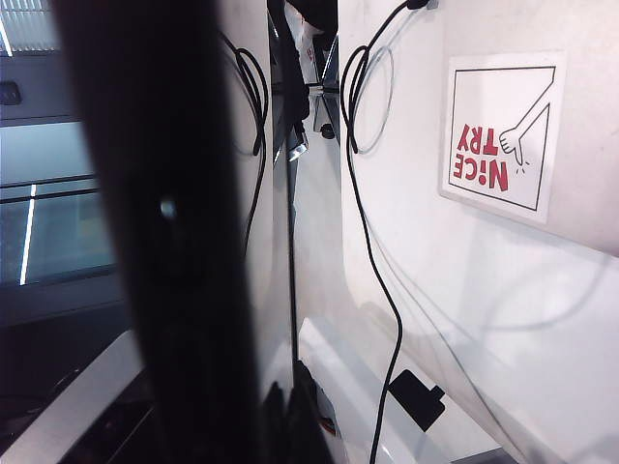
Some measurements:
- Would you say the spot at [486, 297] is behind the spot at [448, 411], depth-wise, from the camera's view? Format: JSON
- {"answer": false}
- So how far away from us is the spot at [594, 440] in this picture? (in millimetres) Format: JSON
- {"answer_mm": 260}
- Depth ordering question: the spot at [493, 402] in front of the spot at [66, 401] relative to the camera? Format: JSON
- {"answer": false}
